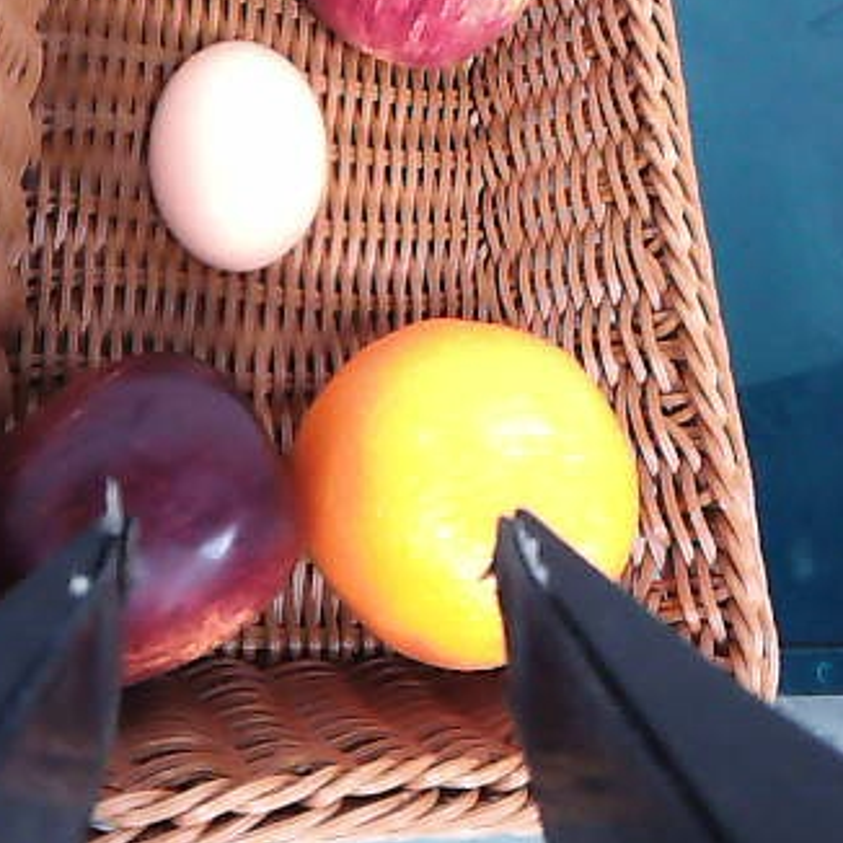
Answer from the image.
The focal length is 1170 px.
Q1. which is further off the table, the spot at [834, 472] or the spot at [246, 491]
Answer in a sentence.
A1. Of the spot at [834, 472] and the spot at [246, 491], the spot at [246, 491] is higher.

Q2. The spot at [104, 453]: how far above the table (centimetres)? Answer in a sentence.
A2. Measured up from the table, the spot at [104, 453] is at 7 cm.

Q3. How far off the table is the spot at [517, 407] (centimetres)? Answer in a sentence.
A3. Measured up from the table, the spot at [517, 407] is at 7 cm.

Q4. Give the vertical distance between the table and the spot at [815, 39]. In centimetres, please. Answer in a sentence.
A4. Relative to the table, the height of the spot at [815, 39] is 0 cm.

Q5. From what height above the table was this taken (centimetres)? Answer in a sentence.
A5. The camera is 29 cm above the table.

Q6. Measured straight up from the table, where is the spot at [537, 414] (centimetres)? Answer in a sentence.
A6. Measured up from the table, the spot at [537, 414] is at 7 cm.

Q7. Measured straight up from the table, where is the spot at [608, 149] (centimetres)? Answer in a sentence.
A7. Relative to the table, the height of the spot at [608, 149] is 5 cm.

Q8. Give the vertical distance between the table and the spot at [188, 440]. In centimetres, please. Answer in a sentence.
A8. The spot at [188, 440] is 7 cm above the table.

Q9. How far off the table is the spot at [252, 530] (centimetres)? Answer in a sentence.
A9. Measured up from the table, the spot at [252, 530] is at 7 cm.

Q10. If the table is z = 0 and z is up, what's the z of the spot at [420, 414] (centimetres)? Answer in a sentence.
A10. Relative to the table, the height of the spot at [420, 414] is 7 cm.

